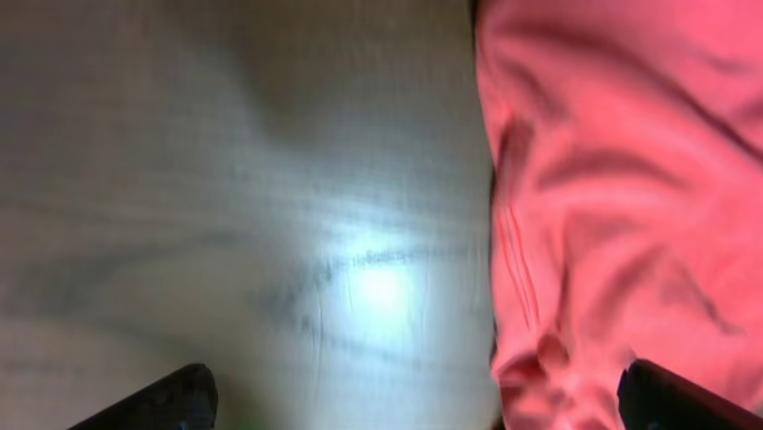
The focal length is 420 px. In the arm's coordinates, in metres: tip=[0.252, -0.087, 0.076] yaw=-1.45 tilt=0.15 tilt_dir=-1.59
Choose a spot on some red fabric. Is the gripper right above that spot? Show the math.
Red fabric: pixel (655, 99)
Going straight down, the gripper lands at: (384, 217)
Gap right in the image ≈ 0.106 m
Gap up in the image ≈ 0.047 m
Image right, in the arm's axes = (cos(yaw), sin(yaw)) = (cos(-1.45), sin(-1.45)) = (0.121, -0.993)
Image up, in the arm's axes = (-sin(yaw), cos(yaw)) = (0.993, 0.121)
Move = gap right × image right + gap up × image up = 0.106 × (0.121, -0.993) + 0.047 × (0.993, 0.121) = (0.059, -0.100) m
New position = tip + move = (0.252, -0.087) + (0.059, -0.100) = (0.311, -0.187) m
Length of the move = √(0.059² + (-0.100)²) = 0.116 m
Lined up (within 0.02 m)? 0.116 ≥ 0.02, so no
